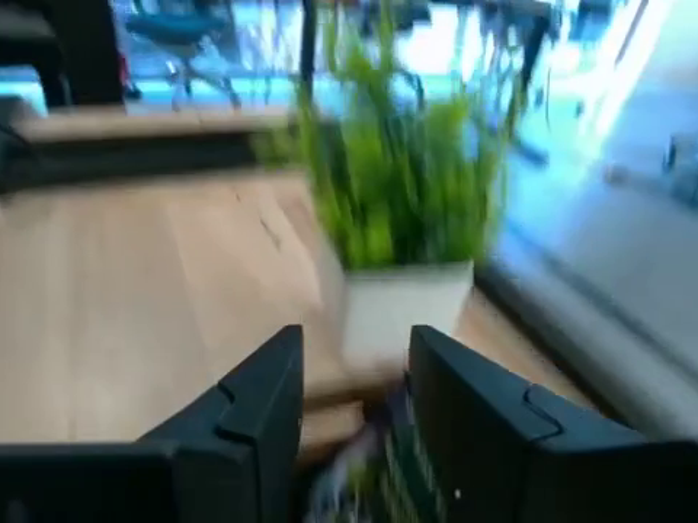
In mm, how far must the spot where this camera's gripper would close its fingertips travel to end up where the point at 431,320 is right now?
153

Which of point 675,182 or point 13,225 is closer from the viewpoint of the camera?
point 13,225

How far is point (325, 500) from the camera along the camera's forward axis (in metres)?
0.15

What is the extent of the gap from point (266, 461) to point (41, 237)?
1.095 feet

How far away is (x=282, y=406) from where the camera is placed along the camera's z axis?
75 millimetres

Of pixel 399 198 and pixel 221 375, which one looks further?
pixel 221 375

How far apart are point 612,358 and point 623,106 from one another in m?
4.39

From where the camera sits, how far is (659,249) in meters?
2.23

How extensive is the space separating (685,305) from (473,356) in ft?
7.30

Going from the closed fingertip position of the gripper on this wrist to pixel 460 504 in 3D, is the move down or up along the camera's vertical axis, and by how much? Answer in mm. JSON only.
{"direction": "down", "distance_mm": 22}

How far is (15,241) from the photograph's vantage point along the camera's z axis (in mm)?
312

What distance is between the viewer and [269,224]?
373 millimetres

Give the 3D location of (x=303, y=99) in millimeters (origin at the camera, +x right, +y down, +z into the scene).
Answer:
(-20, -71, 205)

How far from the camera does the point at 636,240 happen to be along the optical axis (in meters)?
2.27

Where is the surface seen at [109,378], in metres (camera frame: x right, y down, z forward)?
(-0.124, 0.061, 0.235)

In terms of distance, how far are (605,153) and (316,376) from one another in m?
3.42

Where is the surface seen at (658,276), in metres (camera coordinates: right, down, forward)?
(1.289, 0.064, 2.051)

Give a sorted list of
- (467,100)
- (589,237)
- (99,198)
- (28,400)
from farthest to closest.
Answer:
(589,237) → (99,198) → (28,400) → (467,100)

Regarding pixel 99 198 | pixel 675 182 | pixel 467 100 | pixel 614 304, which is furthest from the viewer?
pixel 675 182

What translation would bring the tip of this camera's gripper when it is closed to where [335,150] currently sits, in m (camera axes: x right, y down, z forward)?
(-0.009, -0.065, 0.085)

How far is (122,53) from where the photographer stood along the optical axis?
648mm

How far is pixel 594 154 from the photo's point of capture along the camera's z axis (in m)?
3.10

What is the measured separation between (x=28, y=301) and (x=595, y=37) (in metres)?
4.07

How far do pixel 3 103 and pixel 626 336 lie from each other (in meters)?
1.89

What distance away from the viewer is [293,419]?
0.09 meters

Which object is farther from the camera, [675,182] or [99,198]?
[675,182]

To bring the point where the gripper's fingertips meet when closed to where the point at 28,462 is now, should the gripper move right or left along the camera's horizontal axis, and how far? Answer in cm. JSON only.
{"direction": "left", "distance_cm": 2.7}
